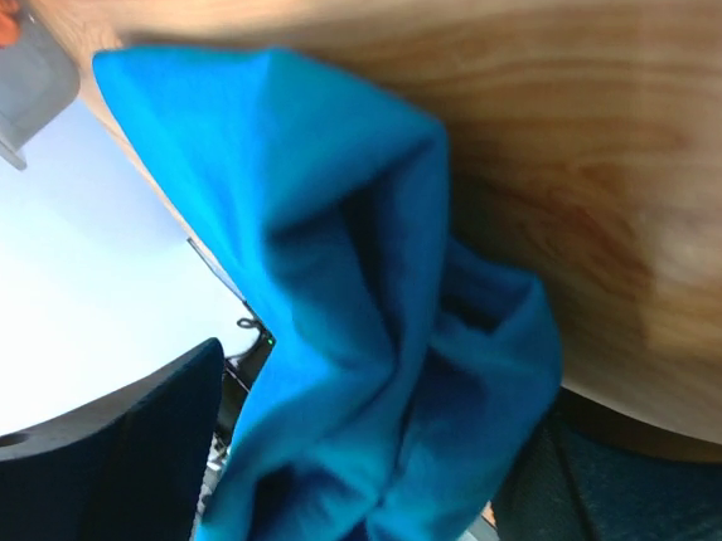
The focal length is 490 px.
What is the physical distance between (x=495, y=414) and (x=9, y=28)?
462 millimetres

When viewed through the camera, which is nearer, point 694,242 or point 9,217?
point 694,242

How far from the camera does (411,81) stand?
0.083m

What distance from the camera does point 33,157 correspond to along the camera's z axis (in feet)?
2.125

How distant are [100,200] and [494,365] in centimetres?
77.0

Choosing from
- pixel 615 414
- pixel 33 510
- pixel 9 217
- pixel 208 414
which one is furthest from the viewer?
pixel 9 217

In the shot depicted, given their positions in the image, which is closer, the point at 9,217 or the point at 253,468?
the point at 253,468

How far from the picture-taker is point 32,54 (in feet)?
1.238

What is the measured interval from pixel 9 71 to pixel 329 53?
0.404 meters

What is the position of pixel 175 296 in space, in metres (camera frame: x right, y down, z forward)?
(-0.333, 0.046, 0.865)

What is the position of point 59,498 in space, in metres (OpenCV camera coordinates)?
(-0.036, 0.028, 0.057)

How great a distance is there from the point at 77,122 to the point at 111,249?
0.199m

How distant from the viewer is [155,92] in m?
0.140

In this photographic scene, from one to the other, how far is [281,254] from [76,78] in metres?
0.423

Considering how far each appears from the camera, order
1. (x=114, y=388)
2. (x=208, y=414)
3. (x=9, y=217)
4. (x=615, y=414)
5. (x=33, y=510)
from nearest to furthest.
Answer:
(x=33, y=510) → (x=615, y=414) → (x=208, y=414) → (x=9, y=217) → (x=114, y=388)

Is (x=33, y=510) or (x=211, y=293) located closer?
(x=33, y=510)

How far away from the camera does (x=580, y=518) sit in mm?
68

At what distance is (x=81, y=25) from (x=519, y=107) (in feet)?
0.977

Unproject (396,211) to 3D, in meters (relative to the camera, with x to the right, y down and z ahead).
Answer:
(0.006, -0.010, 0.081)

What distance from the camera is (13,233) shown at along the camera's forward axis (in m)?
0.668

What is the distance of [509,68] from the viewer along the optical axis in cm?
6.5

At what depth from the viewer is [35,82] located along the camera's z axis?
384mm

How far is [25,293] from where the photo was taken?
27.89 inches
